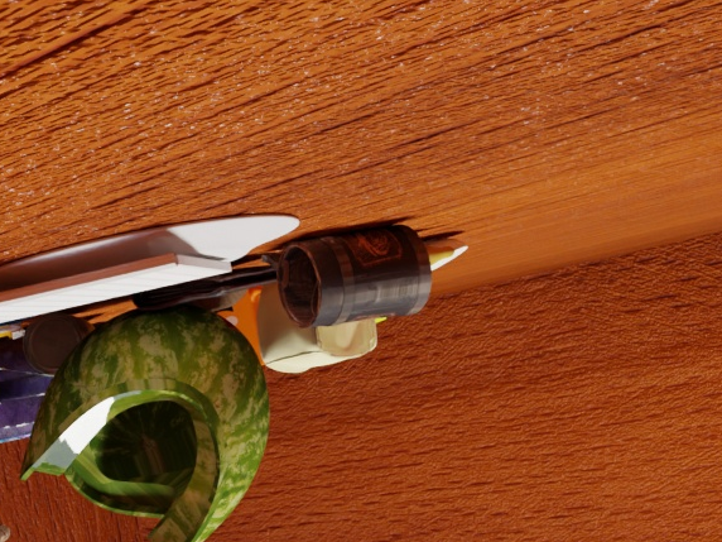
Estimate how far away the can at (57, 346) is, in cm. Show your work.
Edges: (75, 316), (31, 367)
Physical size ≈ 7.2 cm
Apparent size = √((75 − 31)² + (367 − 316)²) = 67 px
Focal length ≈ 1160 px
Depth = focal length × physical size ÷ apparent size = 1160 × 7.2 ÷ 67 = 124.7 cm
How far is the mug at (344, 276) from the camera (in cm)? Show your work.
Edges: (277, 286), (430, 265)
Physical size ≈ 13.5 cm
Apparent size = √((430 − 277)² + (286 − 265)²) = 154 px
Depth = focal length × physical size ÷ apparent size = 1160 × 13.5 ÷ 154 = 101.7 cm
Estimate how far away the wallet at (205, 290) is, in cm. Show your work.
Edges: (138, 309), (278, 274)
Physical size ≈ 13.3 cm
Apparent size = √((278 − 138)² + (309 − 274)²) = 144 px
Depth = focal length × physical size ÷ apparent size = 1160 × 13.3 ÷ 144 = 107.1 cm
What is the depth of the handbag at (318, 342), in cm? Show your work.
Edges: (256, 313), (374, 349)
Physical size ≈ 12.9 cm
Apparent size = √((374 − 256)² + (349 − 313)²) = 123 px
Depth = focal length × physical size ÷ apparent size = 1160 × 12.9 ÷ 123 = 121.7 cm
